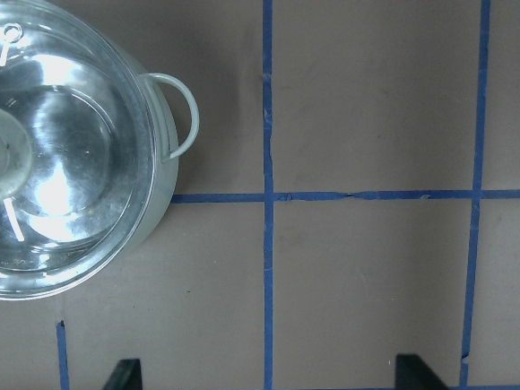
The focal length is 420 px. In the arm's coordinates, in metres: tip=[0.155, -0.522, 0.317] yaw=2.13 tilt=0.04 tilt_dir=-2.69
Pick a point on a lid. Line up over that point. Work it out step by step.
Lid: pixel (50, 145)
Where the gripper would land: (245, 245)
Offset right in the image ≈ -0.186 m
Offset up in the image ≈ 0.112 m
Image right, in the arm's axes = (cos(yaw), sin(yaw)) = (cos(2.13), sin(2.13)) = (-0.531, 0.848)
Image up, in the arm's axes = (-sin(yaw), cos(yaw)) = (-0.848, -0.531)
Move = offset right × image right + offset up × image up = -0.186 × (-0.531, 0.848) + 0.112 × (-0.848, -0.531) = (0.004, -0.217) m
New position = tip + move = (0.155, -0.522) + (0.004, -0.217) = (0.159, -0.739) m
Length of the move = √(0.004² + (-0.217)²) = 0.217 m
Already lined up (within 0.02 m)? 0.217 ≥ 0.02, so no
